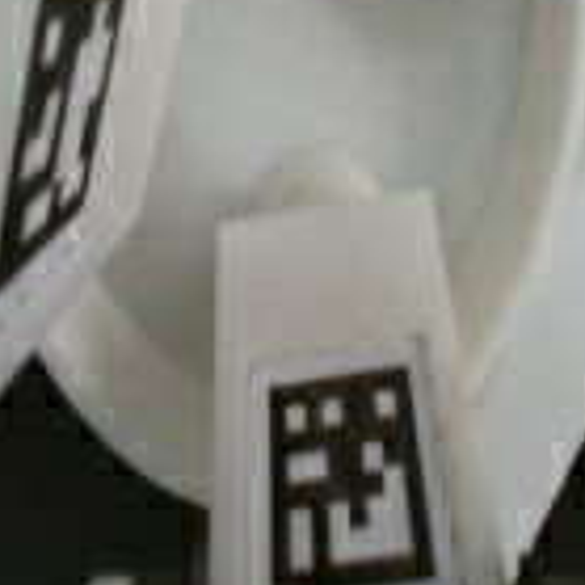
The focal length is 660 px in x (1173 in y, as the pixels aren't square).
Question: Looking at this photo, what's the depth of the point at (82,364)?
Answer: 12.5 centimetres

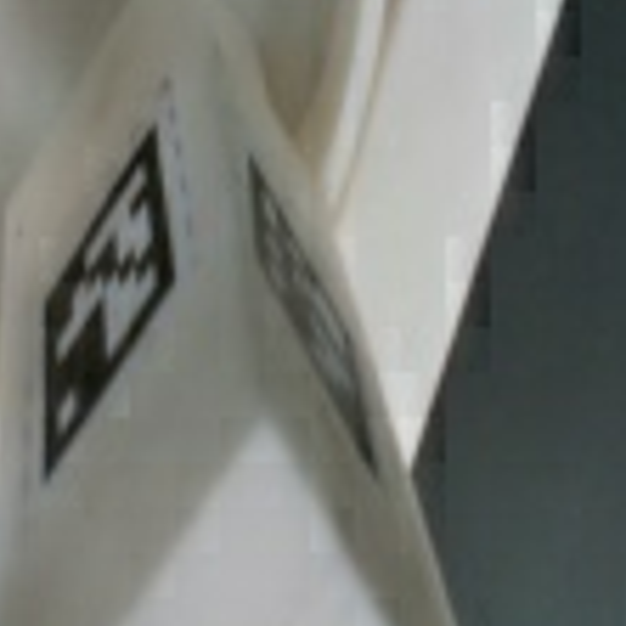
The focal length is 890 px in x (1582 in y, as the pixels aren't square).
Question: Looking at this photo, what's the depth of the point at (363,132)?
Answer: 12.9 centimetres

